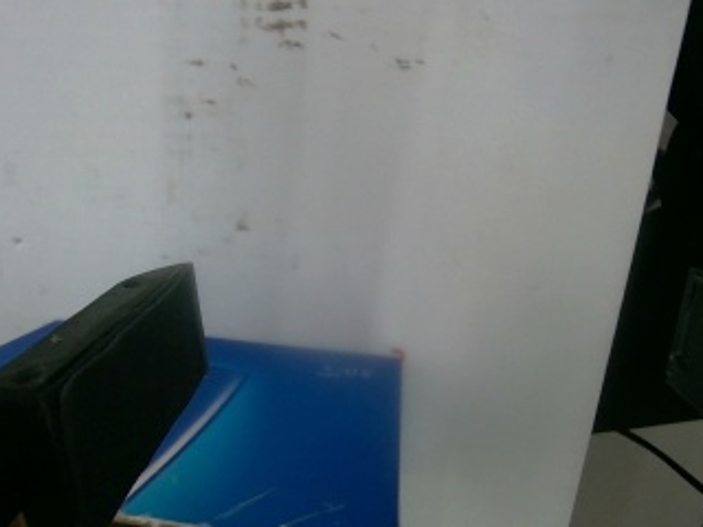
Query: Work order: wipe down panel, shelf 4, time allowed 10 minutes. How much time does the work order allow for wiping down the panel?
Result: 10 minutes
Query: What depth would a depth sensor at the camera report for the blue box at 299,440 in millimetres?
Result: about 233 millimeters
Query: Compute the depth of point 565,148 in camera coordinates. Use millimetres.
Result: about 287 millimeters
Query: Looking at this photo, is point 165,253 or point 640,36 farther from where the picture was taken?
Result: point 165,253
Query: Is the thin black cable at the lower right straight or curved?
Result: Slightly curved
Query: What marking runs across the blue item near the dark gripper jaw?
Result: A pale curved stripe
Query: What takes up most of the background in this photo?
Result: A big, flat white surface with some dark smudges takes up most of it.
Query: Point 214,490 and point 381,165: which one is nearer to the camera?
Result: point 214,490
